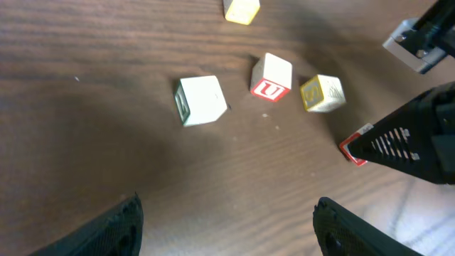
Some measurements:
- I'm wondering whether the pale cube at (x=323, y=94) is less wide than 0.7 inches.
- no
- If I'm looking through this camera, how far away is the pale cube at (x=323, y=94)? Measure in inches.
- ~9.2 inches
